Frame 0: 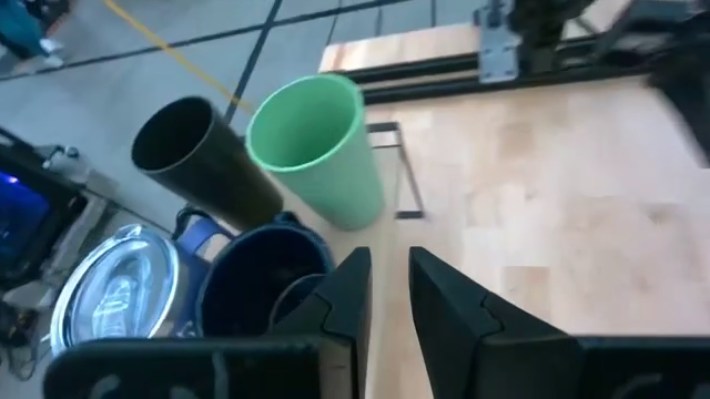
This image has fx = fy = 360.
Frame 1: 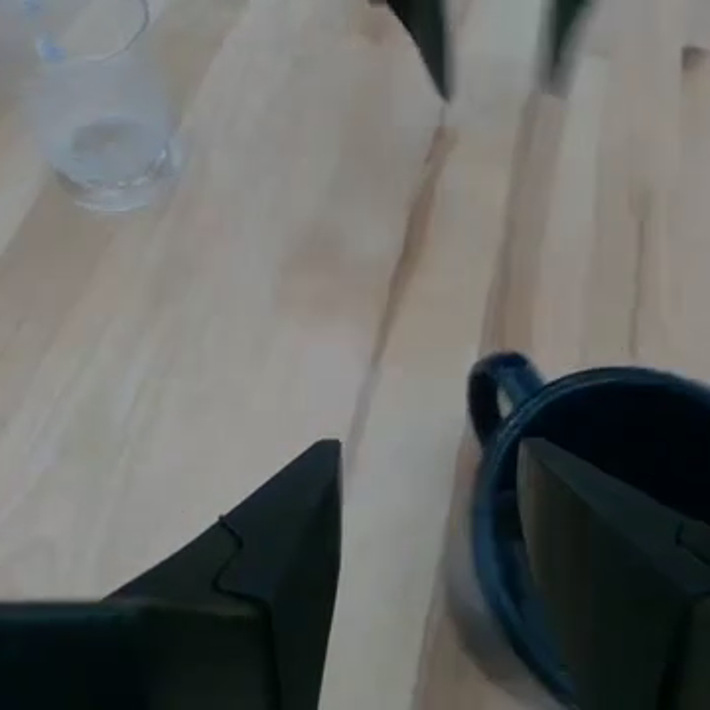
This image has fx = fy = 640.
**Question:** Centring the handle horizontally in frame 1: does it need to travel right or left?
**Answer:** Left

